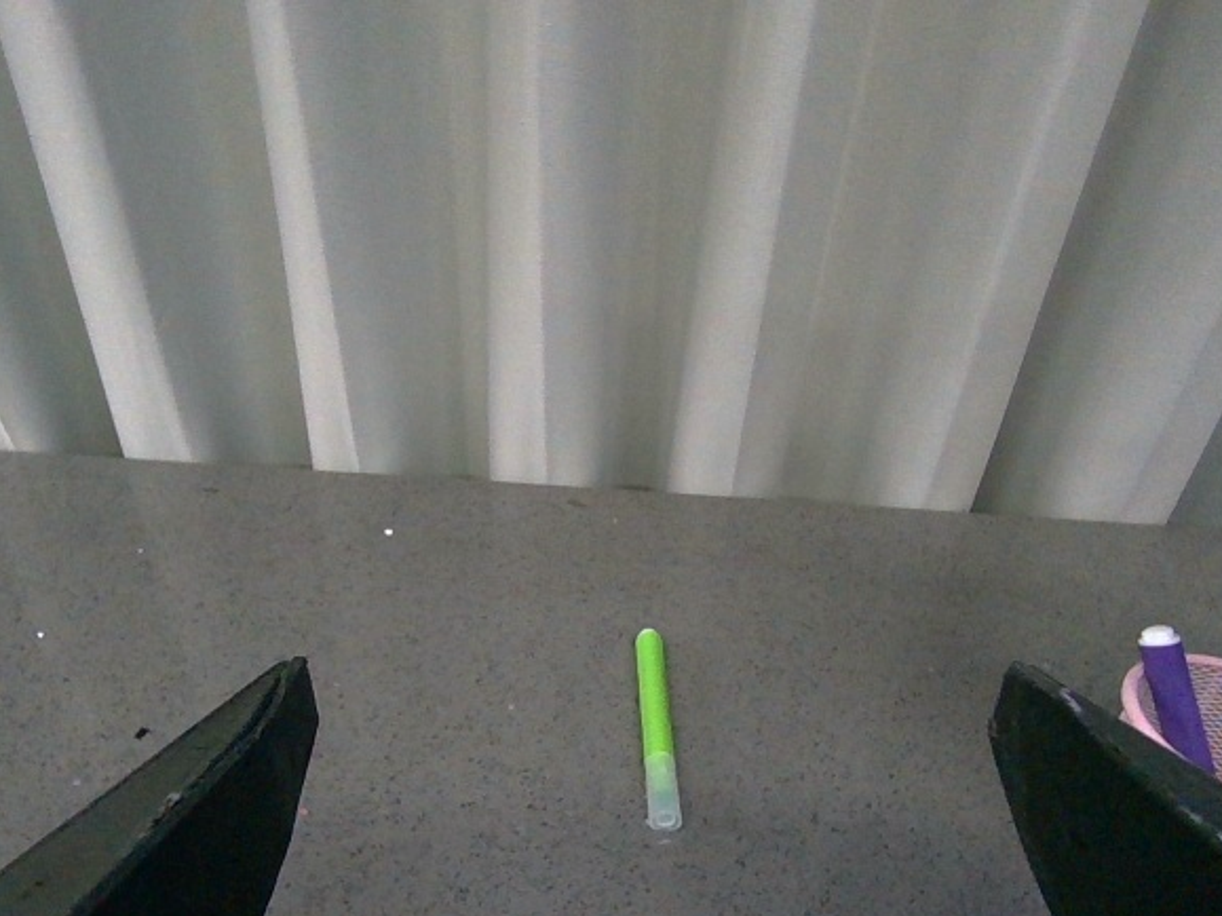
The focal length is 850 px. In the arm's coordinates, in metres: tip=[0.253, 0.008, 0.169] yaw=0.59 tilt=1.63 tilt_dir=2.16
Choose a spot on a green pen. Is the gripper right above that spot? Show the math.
Green pen: at (657, 727)
Spot straight below the gripper: below the image
Gap right in the image ≈ 0.045 m
Gap up in the image ≈ 0.268 m
Image right, in the arm's axes = (cos(yaw), sin(yaw)) = (cos(0.59), sin(0.59)) = (0.831, 0.556)
Image up, in the arm's axes = (-sin(yaw), cos(yaw)) = (-0.556, 0.831)
Move = gap right × image right + gap up × image up = 0.045 × (0.831, 0.556) + 0.268 × (-0.556, 0.831) = (-0.112, 0.248) m
Goal = tip + move = (0.253, 0.008) + (-0.112, 0.248) = (0.141, 0.256) m
Distance to move = √((-0.112)² + 0.248²) = 0.272 m
Lined up (within 0.02 m)? 0.272 ≥ 0.02, so no
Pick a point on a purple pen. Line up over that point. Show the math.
Purple pen: at (1163, 653)
Spot straight below the gripper: below the image
Gap right in the image ≈ 0.228 m
Gap up in the image ≈ 0.186 m
Image right, in the arm's axes = (cos(yaw), sin(yaw)) = (cos(0.59), sin(0.59)) = (0.831, 0.556)
Image up, in the arm's axes = (-sin(yaw), cos(yaw)) = (-0.556, 0.831)
Move = gap right × image right + gap up × image up = 0.228 × (0.831, 0.556) + 0.186 × (-0.556, 0.831) = (0.086, 0.281) m
Goal = tip + move = (0.253, 0.008) + (0.086, 0.281) = (0.339, 0.289) m
Distance to move = √(0.086² + 0.281²) = 0.294 m
Lined up before moving (within 0.02 m)? 0.294 ≥ 0.02, so no
